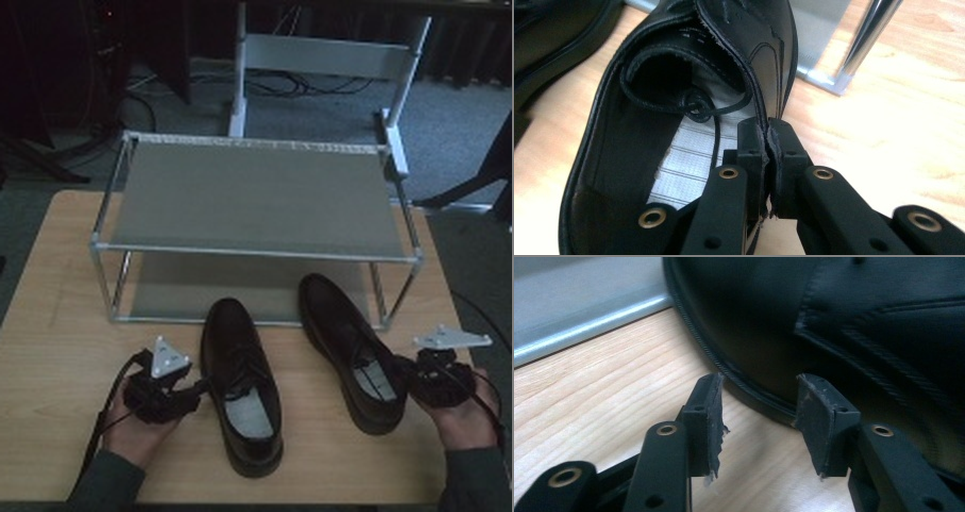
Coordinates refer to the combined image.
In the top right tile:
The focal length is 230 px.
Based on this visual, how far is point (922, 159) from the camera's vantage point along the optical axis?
0.183 meters

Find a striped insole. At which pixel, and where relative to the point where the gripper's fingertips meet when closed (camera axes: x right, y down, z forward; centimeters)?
(690, 159), offset (-4.7, 1.7, 7.0)

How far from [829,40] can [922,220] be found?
0.697 ft

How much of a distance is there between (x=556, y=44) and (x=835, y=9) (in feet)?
0.903

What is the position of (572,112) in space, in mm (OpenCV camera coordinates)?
(-144, -13, 199)

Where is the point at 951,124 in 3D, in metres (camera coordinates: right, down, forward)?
(0.183, -0.003, 0.197)

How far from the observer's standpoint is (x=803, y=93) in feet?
0.684

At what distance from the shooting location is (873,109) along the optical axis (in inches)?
7.94

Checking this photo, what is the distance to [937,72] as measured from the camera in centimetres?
21.9

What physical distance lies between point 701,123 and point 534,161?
13.4 centimetres

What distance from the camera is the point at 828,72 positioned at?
0.216 metres

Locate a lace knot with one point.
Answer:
(695,104)

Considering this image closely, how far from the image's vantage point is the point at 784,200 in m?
0.081

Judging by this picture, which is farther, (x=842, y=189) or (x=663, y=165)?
(x=663, y=165)

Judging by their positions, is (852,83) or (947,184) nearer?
(947,184)

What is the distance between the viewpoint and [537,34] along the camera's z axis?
7.36 inches

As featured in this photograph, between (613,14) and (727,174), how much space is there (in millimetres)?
246

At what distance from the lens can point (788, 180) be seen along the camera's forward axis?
0.262 ft

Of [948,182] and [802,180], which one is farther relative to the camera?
[948,182]
